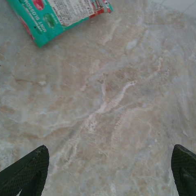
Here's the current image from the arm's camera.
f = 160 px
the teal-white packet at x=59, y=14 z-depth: 212 mm
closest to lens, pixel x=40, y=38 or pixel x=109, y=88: Pixel x=40, y=38
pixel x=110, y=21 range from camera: 280 mm
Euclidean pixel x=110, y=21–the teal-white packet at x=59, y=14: 102 mm
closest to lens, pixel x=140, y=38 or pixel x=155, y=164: Pixel x=155, y=164
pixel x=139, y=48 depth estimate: 292 mm
